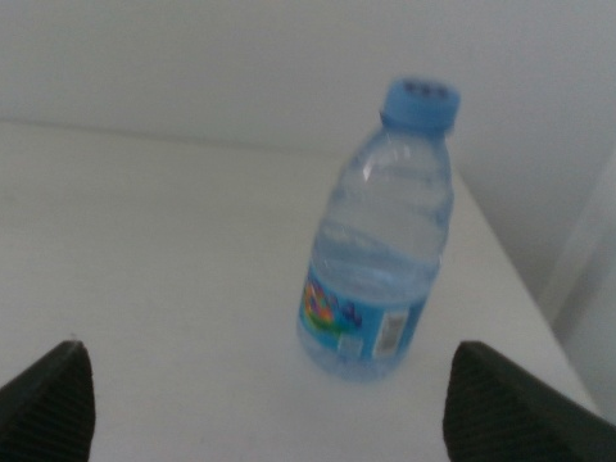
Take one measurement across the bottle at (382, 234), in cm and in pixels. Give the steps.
Actual size ≈ 15.8 cm
Edge pixels: (336, 373), (434, 81)
Apparent size = √((434 - 336)² + (373 - 81)²) = 308 px
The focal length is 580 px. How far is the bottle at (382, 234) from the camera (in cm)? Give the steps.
Distance = focal length × actual size / apparent size = 580 × 15.8 / 308 = 29.8 cm
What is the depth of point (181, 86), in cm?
54.4
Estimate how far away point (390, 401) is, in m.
0.315
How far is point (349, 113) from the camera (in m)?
0.555
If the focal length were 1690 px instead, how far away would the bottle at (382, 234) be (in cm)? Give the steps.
Distance = focal length × actual size / apparent size = 1690 × 15.8 / 308 = 86.7 cm
